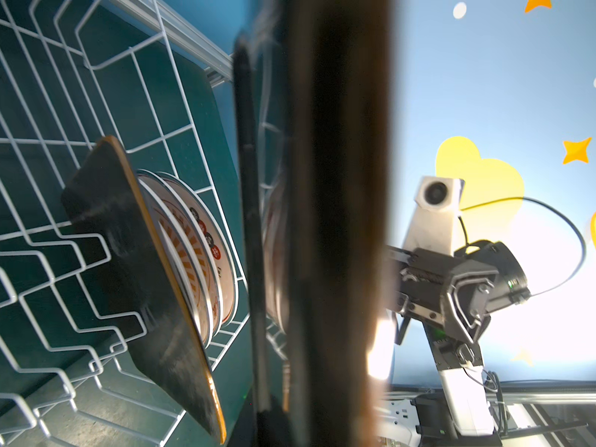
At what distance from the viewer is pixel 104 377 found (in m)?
0.26

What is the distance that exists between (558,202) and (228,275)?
2.635 feet

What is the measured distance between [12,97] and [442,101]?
76.3 cm

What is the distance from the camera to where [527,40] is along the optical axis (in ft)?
1.98

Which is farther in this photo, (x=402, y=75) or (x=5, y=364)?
(x=402, y=75)

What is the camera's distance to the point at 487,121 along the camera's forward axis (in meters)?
0.64

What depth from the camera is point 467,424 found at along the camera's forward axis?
0.39 m

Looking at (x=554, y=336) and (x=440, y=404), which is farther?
(x=554, y=336)

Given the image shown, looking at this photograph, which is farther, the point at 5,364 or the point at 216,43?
the point at 216,43

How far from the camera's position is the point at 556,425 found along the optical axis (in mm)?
577

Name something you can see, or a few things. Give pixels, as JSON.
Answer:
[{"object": "black-backed square plate", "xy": [124, 271]}]

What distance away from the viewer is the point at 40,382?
0.688 ft

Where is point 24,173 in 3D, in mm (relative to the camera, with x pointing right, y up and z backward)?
(-272, 46, -236)

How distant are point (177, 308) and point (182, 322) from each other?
0.01 metres

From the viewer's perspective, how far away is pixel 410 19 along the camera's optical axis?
0.63 m

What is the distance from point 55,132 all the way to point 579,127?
0.96m

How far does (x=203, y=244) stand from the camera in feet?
0.71

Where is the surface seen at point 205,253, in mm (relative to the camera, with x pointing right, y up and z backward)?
(-83, -26, -216)
